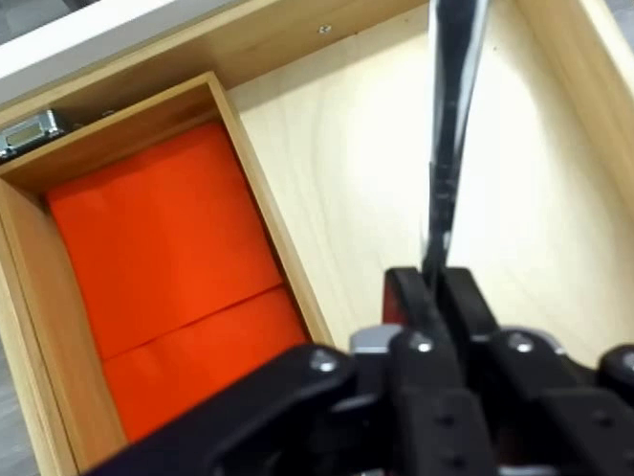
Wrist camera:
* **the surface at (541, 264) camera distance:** 0.443 meters
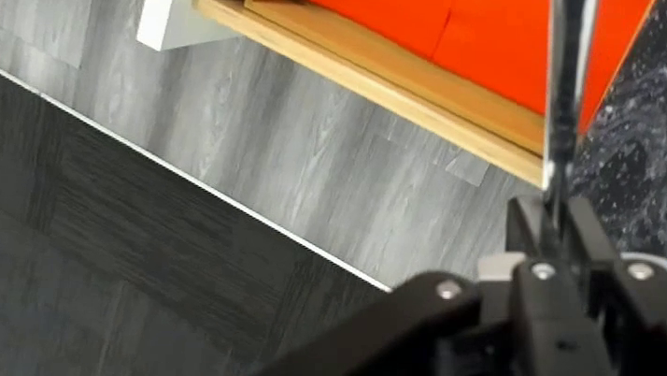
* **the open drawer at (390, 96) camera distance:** 0.449 meters
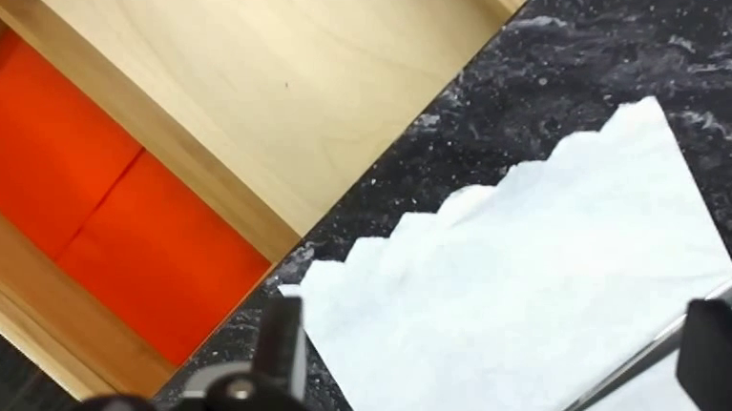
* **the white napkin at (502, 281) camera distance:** 0.336 meters
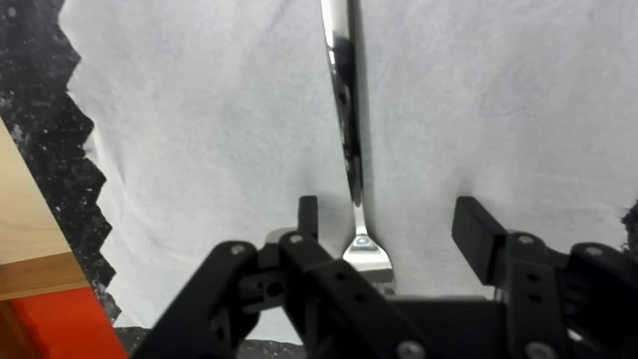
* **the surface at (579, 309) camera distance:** 0.115 meters
